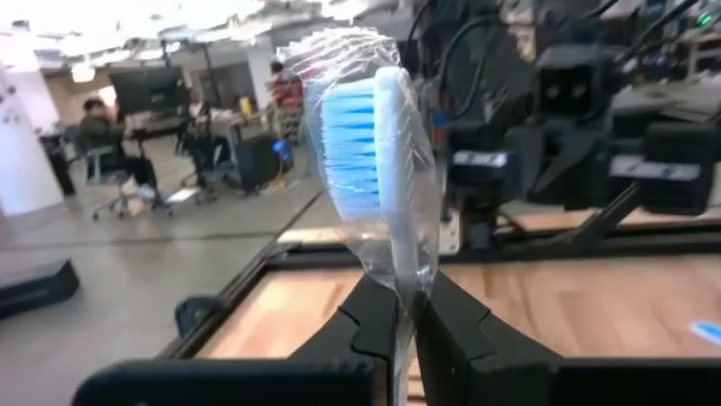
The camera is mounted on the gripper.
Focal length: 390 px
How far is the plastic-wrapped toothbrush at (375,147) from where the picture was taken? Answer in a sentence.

The plastic-wrapped toothbrush at (375,147) sits about 3.2 in away.

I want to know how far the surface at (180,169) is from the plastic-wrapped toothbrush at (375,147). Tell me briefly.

Estimated: 194.7 in.

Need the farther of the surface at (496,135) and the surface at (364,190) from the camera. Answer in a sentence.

My answer is the surface at (496,135).

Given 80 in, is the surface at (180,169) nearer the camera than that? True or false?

False

